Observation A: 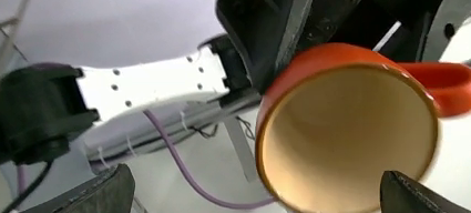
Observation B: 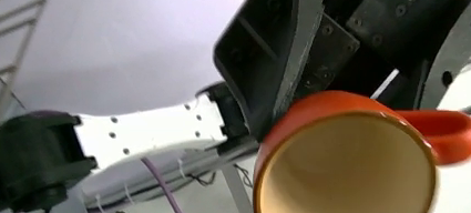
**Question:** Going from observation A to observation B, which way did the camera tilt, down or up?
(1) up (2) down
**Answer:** 1

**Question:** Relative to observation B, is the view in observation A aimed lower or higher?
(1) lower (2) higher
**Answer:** 1

